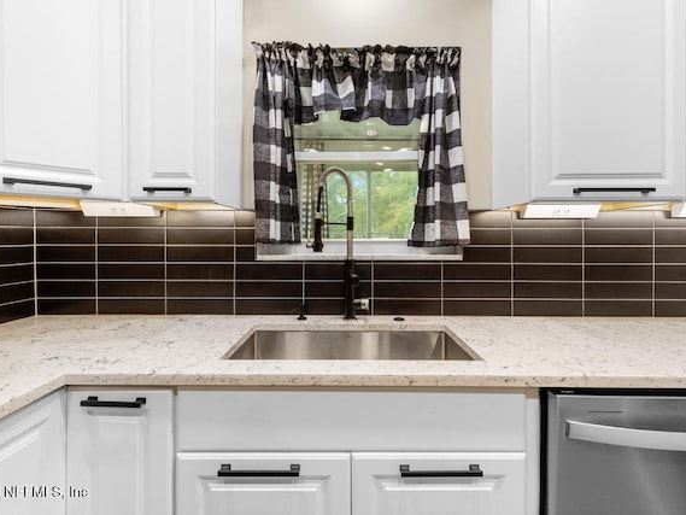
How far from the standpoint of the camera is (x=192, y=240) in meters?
1.80

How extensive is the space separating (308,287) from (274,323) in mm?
233

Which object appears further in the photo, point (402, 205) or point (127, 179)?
point (402, 205)

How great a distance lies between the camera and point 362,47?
1.76 meters

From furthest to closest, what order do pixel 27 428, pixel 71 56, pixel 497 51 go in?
1. pixel 497 51
2. pixel 71 56
3. pixel 27 428

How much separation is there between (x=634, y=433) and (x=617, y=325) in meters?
0.78

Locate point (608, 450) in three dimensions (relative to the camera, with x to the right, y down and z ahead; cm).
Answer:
(67, 49, 105)

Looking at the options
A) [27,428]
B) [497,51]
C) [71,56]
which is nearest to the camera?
[27,428]

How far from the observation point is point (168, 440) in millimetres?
1069

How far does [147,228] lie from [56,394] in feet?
2.98

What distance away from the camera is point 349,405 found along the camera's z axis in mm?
1082

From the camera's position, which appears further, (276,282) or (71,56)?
(276,282)

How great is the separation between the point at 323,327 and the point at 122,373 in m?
0.79

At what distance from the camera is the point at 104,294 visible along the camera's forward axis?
1.81m

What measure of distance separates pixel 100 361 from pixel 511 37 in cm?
176

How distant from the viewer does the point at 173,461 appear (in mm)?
1074

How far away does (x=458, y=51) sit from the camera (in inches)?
68.8

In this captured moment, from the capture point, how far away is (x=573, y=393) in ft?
3.48

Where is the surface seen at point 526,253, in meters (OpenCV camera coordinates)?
(0.80, -0.02, 1.80)

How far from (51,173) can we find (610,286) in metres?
2.14

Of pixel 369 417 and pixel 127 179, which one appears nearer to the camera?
pixel 369 417

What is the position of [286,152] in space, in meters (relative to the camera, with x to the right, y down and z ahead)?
(-0.25, -0.45, 1.79)

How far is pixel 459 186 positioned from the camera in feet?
5.71
